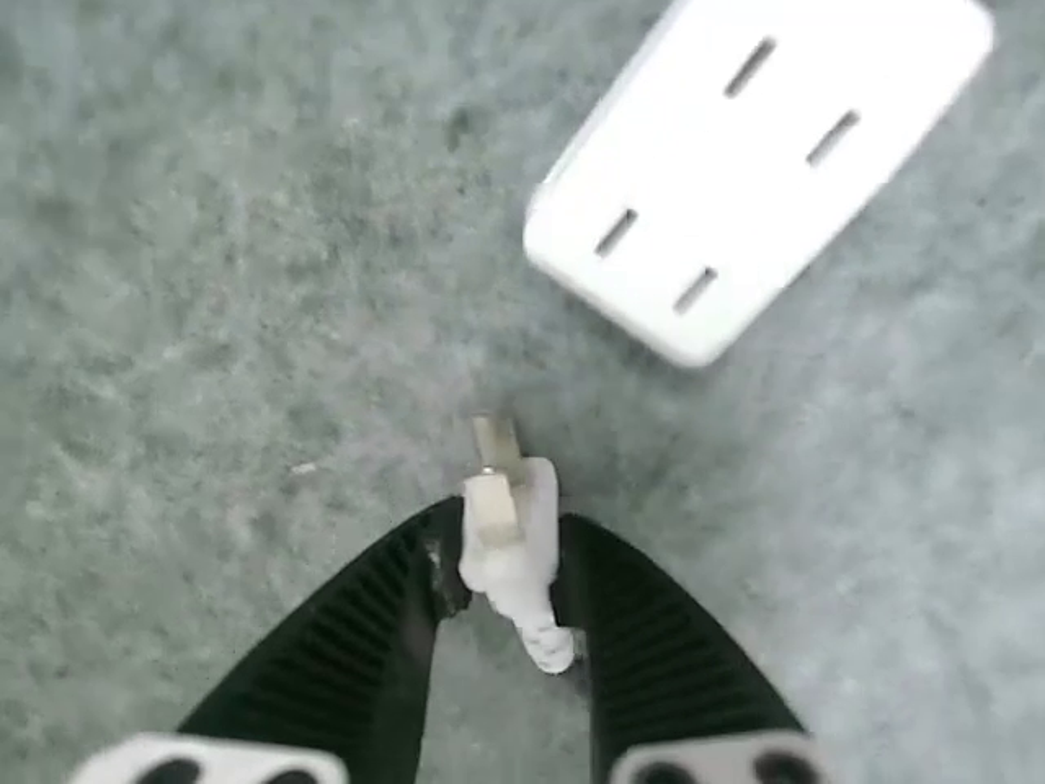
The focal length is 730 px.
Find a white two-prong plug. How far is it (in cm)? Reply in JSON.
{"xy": [511, 564], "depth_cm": 10.9}
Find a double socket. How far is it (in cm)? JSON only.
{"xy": [760, 162], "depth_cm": 8.3}
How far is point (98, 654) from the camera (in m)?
0.144
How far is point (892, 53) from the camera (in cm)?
7.8
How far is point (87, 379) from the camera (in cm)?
11.5
